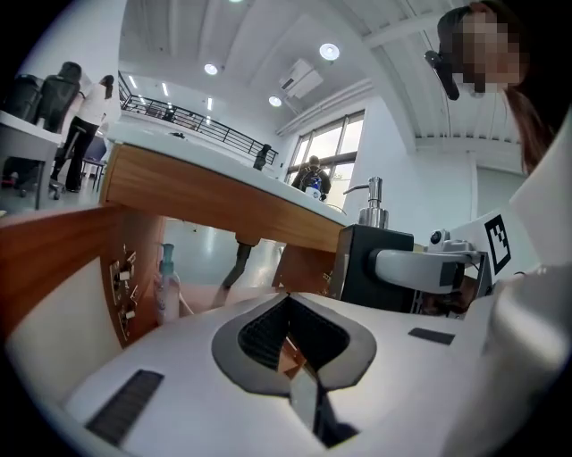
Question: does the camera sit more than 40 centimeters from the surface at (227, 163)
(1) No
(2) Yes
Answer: (1)

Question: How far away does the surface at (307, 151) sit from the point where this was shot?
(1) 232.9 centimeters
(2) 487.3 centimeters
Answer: (2)

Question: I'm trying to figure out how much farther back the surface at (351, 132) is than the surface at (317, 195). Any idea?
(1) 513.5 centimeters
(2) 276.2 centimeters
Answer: (2)

